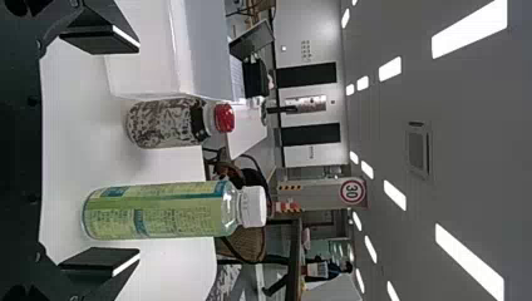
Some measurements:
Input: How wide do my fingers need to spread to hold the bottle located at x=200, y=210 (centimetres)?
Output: 5.2 cm
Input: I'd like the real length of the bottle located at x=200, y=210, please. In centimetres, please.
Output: 18.2 cm
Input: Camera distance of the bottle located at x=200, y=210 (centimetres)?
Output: 25.0 cm
